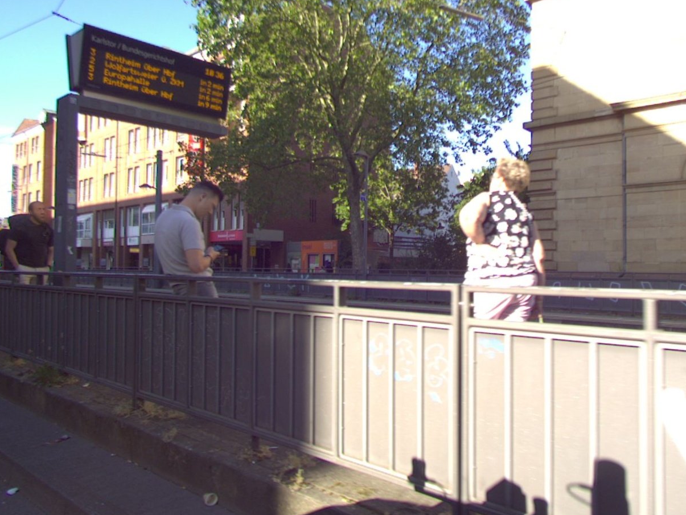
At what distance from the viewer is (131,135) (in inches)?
2032

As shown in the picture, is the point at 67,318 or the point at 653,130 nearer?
the point at 67,318

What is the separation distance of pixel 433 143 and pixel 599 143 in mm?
11392

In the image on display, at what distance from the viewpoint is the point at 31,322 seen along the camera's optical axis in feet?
19.1

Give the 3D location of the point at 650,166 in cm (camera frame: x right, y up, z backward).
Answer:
(941, 271, -1651)

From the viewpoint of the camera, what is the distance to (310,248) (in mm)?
38690

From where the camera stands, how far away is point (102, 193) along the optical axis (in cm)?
5528

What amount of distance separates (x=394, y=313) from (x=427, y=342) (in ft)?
11.7

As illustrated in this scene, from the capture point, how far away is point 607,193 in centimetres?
1778

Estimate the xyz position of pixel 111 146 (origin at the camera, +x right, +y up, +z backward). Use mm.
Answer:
(-21123, 9919, -54585)

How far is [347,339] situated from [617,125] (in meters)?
12.5

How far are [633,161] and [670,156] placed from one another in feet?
3.61

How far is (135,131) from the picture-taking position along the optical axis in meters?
50.7

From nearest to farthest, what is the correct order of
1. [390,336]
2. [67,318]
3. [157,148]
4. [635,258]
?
[67,318] → [390,336] → [635,258] → [157,148]

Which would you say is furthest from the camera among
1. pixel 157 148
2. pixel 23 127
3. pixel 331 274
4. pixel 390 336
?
pixel 23 127

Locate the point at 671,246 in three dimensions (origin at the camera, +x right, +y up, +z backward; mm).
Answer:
(9810, 309, -16089)

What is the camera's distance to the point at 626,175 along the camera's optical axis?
17.0 m

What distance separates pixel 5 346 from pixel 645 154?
55.4ft

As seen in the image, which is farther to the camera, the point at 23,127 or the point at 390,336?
the point at 23,127

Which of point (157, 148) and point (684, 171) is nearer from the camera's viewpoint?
point (684, 171)

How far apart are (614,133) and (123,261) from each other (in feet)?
145

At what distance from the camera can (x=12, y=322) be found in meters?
6.26

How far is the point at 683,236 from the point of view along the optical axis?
15.8 m
